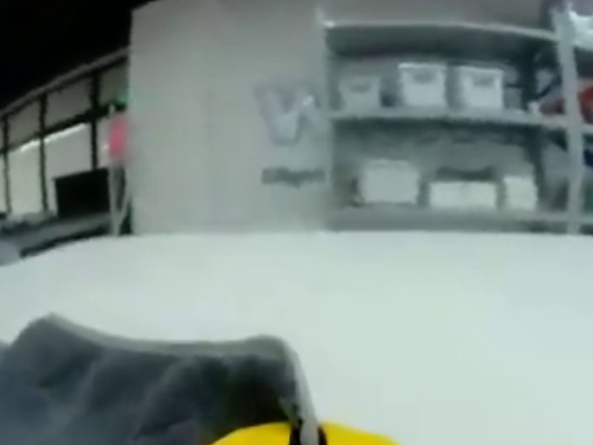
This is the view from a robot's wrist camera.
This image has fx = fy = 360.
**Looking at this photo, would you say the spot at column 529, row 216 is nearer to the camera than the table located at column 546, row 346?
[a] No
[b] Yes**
[a]

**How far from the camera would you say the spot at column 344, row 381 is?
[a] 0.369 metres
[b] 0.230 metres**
[b]

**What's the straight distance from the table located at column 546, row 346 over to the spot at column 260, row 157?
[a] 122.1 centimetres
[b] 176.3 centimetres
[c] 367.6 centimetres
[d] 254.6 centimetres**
[d]

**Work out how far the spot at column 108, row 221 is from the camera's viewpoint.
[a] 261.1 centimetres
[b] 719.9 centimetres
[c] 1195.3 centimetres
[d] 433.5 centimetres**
[a]

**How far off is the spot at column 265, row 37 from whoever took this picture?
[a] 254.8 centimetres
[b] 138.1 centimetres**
[a]

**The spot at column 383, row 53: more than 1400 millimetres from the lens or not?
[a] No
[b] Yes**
[b]

